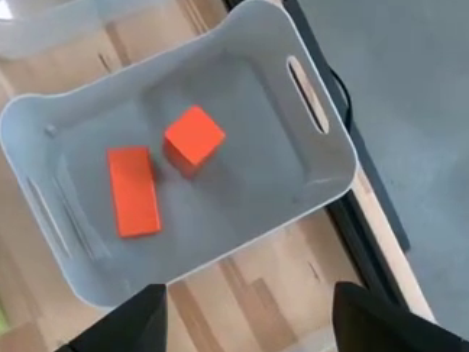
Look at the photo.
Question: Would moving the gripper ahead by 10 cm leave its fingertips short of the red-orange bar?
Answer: Yes

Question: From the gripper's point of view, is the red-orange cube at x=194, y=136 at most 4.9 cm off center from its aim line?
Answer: Yes

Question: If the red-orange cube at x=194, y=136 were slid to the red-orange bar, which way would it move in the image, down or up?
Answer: Down

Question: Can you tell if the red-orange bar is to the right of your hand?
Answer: No

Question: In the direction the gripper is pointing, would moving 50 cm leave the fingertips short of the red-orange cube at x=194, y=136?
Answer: No

